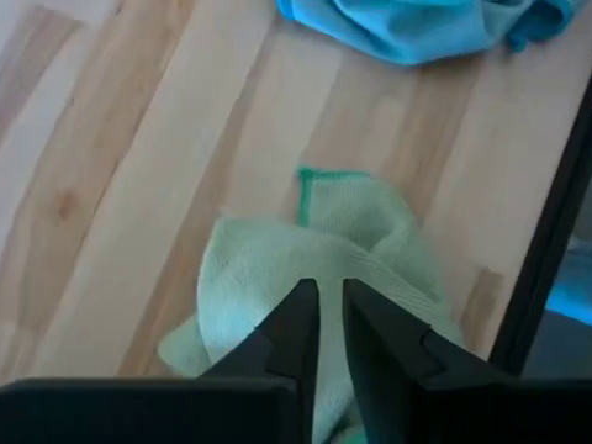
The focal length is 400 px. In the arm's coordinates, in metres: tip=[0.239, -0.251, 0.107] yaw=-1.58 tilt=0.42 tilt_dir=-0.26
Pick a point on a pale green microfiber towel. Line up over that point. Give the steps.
Pale green microfiber towel: pixel (268, 264)
Spot straight below the gripper: (291, 273)
Gap right in the image ≈ -0.014 m
Gap up in the image ≈ 0.006 m
Image right, in the arm's axes = (cos(yaw), sin(yaw)) = (cos(-1.58), sin(-1.58)) = (-0.009, -1.000)
Image up, in the arm's axes = (-sin(yaw), cos(yaw)) = (1.000, -0.009)
Move = gap right · image right + gap up · image up = -0.014 · (-0.009, -1.000) + 0.006 · (1.000, -0.009) = (0.006, 0.014) m
Target = tip + move = (0.239, -0.251) + (0.006, 0.014) = (0.245, -0.237) m
Length of the move = √(0.006² + 0.014²) = 0.015 m
Already lined up (within 0.02 m)? 0.015 < 0.02, so yes
